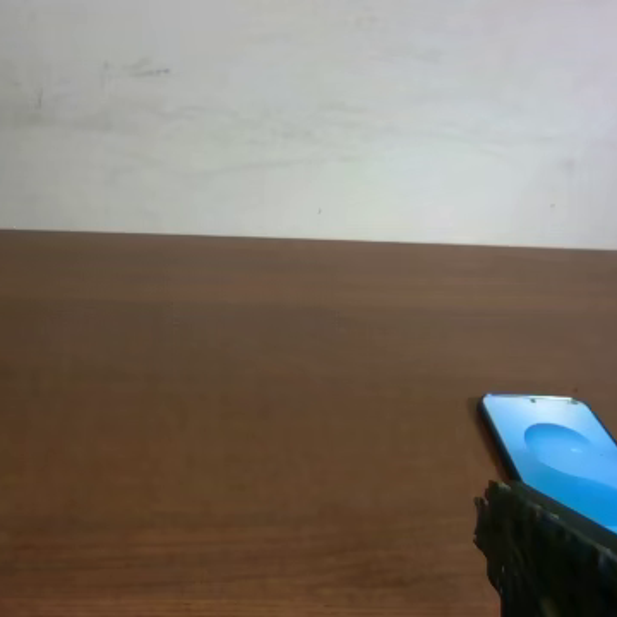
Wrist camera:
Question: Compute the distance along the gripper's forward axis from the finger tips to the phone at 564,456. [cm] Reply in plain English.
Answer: 19.6cm in the pointing direction.

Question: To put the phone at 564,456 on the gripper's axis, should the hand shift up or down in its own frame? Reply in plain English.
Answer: Move down.

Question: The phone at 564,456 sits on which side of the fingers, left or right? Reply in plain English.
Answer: Right, no doubt.

